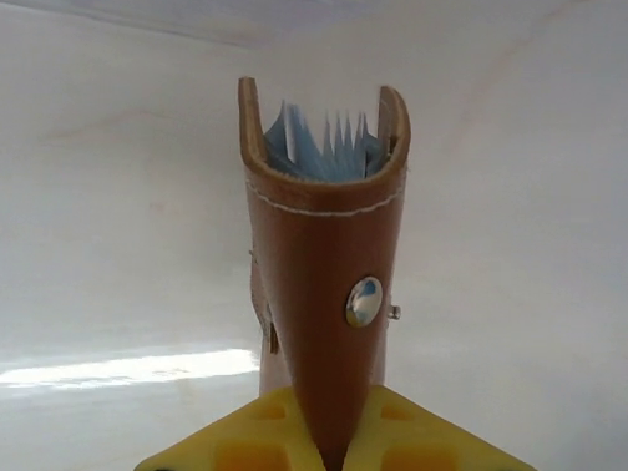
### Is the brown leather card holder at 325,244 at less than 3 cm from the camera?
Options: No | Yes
No

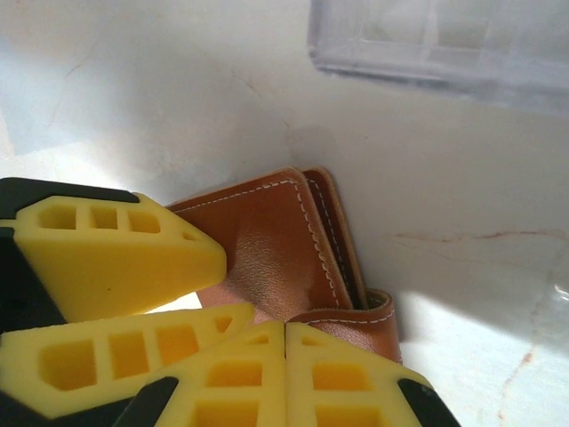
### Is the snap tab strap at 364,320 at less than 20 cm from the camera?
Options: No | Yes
Yes

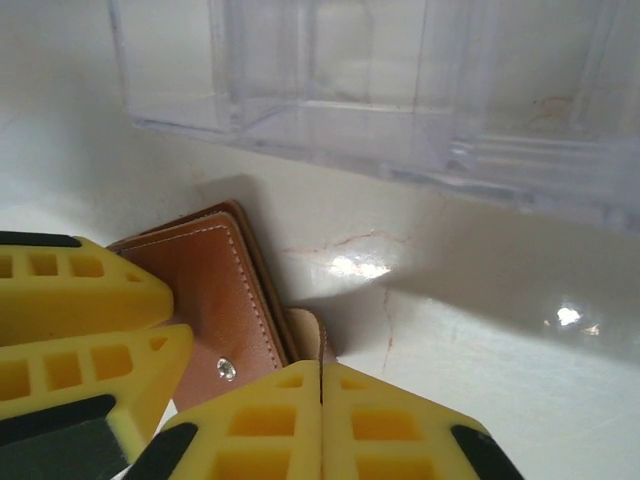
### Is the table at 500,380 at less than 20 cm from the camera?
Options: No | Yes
Yes

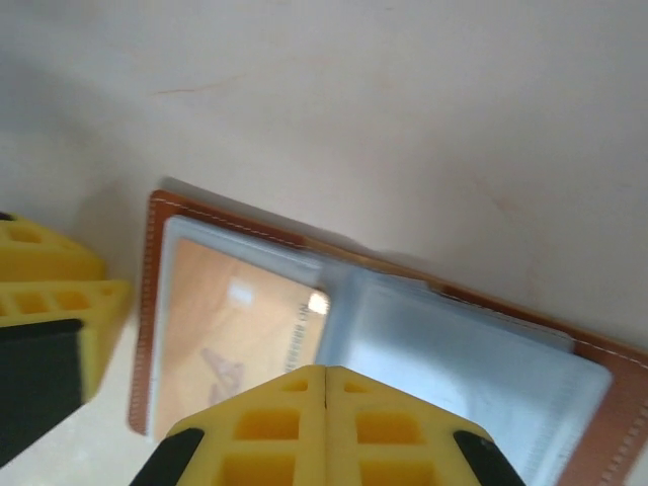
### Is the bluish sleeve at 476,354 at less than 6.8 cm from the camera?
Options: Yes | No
No

